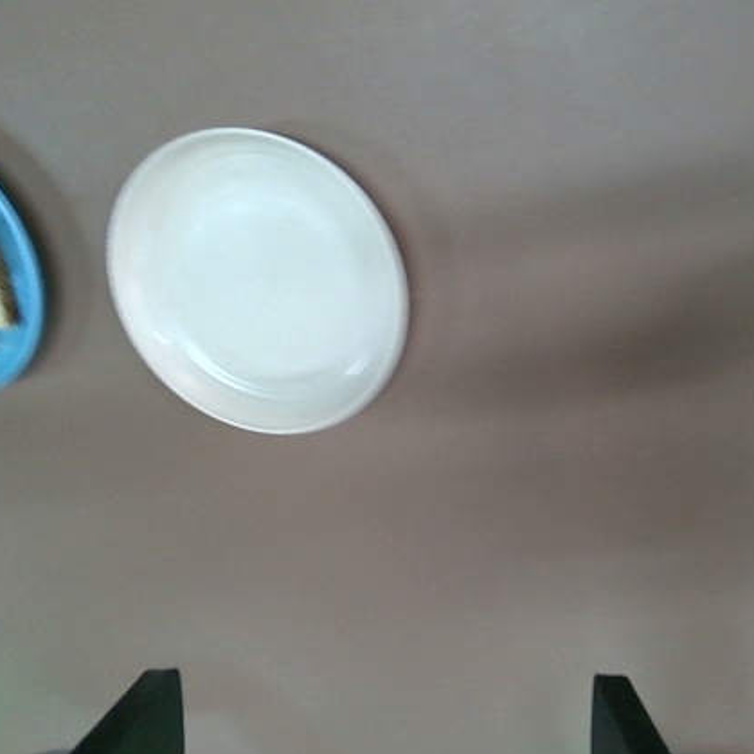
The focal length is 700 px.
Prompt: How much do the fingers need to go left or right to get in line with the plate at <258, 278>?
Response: 10.7 cm left

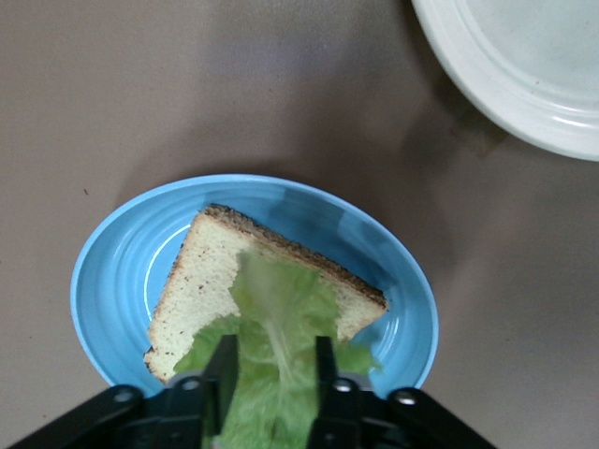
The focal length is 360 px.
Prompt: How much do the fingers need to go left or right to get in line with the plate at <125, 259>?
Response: 8.4 cm left

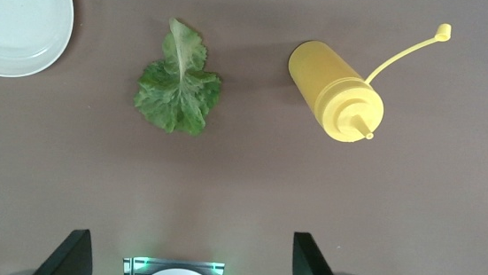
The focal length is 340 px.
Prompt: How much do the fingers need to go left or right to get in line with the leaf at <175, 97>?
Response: 4.6 cm left

